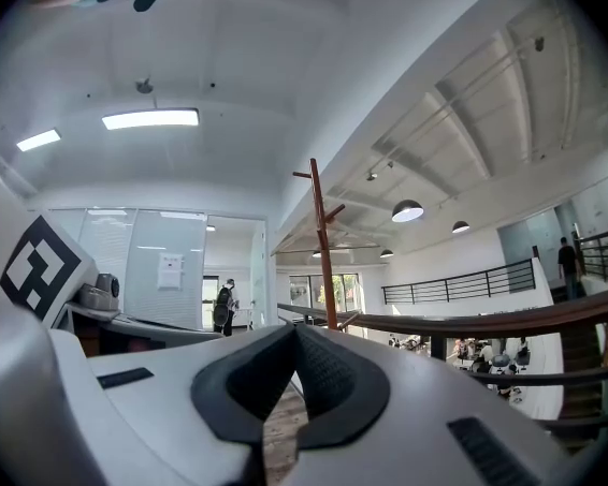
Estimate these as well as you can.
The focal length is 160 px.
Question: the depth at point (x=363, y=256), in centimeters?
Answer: 591.2 centimeters.

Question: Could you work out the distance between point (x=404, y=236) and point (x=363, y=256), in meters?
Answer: 1.824 meters.

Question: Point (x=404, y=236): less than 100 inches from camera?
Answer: No.

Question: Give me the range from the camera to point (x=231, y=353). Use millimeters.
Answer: 64 millimeters.

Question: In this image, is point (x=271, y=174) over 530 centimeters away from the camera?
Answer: No.

